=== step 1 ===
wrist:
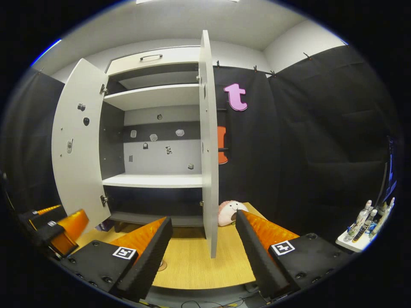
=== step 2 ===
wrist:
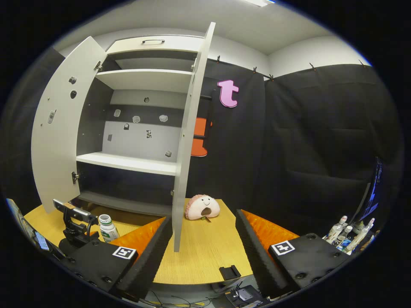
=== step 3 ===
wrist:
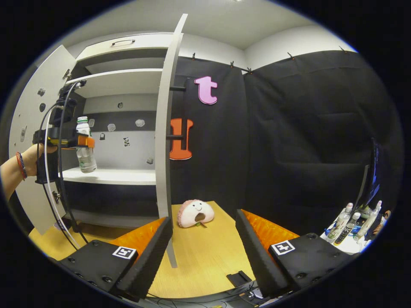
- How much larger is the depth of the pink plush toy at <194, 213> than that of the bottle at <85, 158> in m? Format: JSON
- {"answer_m": 0.34}
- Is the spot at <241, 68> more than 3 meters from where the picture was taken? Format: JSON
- {"answer": false}
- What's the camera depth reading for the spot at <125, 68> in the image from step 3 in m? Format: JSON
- {"answer_m": 0.53}
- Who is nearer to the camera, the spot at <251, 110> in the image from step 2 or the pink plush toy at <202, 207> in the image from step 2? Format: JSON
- {"answer": "pink plush toy at <202, 207> in the image from step 2"}
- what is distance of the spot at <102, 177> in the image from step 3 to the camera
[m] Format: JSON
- {"answer_m": 0.39}
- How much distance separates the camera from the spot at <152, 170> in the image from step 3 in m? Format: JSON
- {"answer_m": 0.63}
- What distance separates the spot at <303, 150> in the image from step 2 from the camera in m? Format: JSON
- {"answer_m": 0.82}
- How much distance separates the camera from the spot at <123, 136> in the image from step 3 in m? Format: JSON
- {"answer_m": 0.63}
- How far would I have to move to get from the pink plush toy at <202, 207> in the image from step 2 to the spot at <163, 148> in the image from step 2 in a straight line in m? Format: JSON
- {"answer_m": 0.45}
